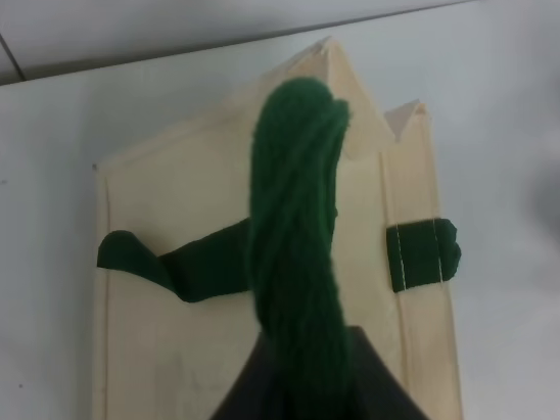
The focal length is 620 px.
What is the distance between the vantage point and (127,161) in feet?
1.460

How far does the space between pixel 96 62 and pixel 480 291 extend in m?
0.341

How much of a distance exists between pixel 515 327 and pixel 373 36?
0.849 feet

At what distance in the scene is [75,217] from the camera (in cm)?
45.1

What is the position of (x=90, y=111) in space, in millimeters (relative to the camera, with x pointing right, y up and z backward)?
(-141, 73, -469)

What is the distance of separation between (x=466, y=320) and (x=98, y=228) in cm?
28.0

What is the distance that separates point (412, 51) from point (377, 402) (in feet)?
1.527

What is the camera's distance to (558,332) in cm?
47.6

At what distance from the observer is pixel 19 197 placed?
17.68 inches

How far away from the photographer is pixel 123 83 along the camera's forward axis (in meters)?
0.478

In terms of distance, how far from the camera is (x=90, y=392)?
16.80 inches

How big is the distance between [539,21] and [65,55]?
39.1cm

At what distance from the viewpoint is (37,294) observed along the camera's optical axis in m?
0.436

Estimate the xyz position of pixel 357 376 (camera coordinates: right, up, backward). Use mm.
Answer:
(12, -26, -97)

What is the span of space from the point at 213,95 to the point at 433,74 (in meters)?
0.183

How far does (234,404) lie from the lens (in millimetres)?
92

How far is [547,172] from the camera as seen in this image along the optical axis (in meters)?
0.507

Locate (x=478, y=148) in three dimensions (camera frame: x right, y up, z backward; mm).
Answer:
(162, 50, -504)
